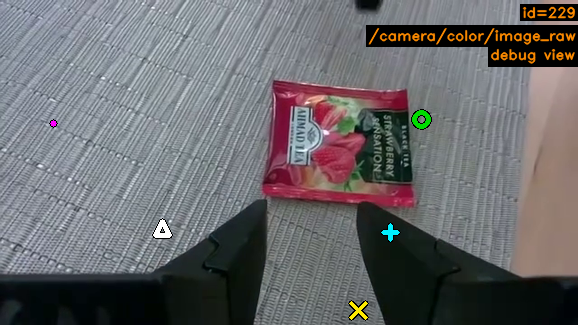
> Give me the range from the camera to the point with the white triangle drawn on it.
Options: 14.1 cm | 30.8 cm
14.1 cm
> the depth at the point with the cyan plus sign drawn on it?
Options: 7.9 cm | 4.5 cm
7.9 cm
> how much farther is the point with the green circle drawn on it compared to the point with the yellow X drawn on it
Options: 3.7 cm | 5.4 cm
3.7 cm
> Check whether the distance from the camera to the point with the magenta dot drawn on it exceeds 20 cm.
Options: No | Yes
No
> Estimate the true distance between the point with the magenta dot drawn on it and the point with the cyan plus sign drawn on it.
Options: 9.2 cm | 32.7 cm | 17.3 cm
17.3 cm
